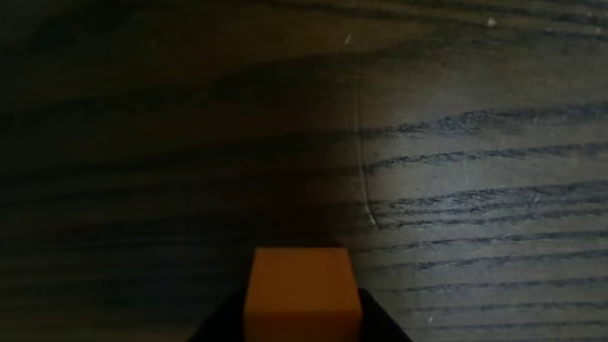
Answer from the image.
From this vantage point, how far off is the orange cube located at (303, 291)? No need to be exact. Say it as you would aloud. -> seventy-eight millimetres
I want to know how far point (420, 135) is from the camera. No need to be exact. Say it as you would aloud. -> ninety millimetres
Less than 44 millimetres between the lens and point (438, 186)? -> nope
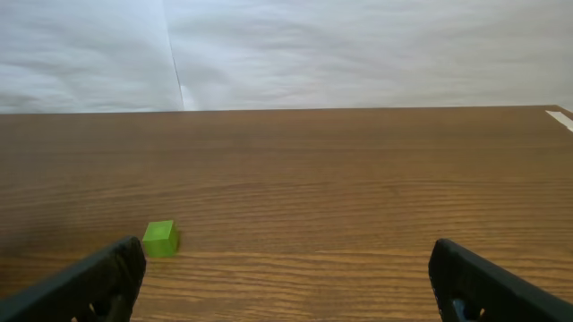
From this vantage point, how far off is the green cube located at (160, 239)? No need to be exact. Say it as you would aloud. -> two hundred ninety-four millimetres
I want to know how far point (130, 51) is from the camera. No need to be exact. Say it as you would aloud. -> five hundred seventy-eight millimetres
Less than 300 millimetres between the lens and point (378, 101)? -> nope
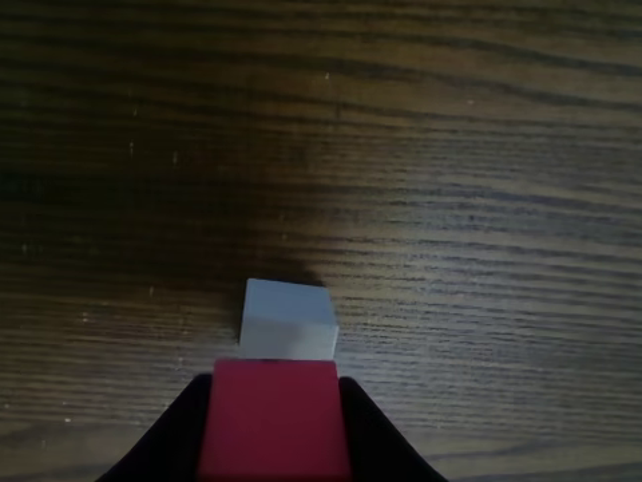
From this vantage point, how far off is the white cube located at (289, 322)? No need to be exact. Say it as you would aloud. -> one hundred thirteen millimetres
I want to know how far the red cube located at (277, 418) is from the camera. No need to be exact. Say it as you would aloud. -> seventy-eight millimetres
Less than 70 millimetres between the lens and point (44, 379)? -> nope
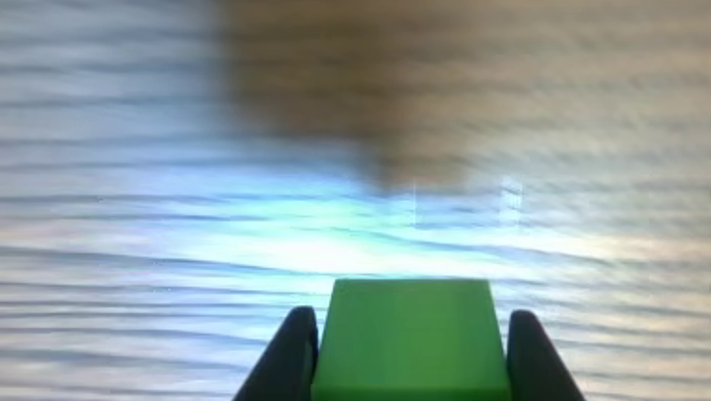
From this vantage point, how far off is point (32, 390)? No need to be exact. Say it as you would aloud. -> one hundred seventy-nine millimetres
I want to know how far the green cube located at (410, 383) is from the camera. No need to be exact. Say it as you would aloud. -> eighty millimetres
Less than 300 millimetres between the lens and point (594, 64)? -> yep
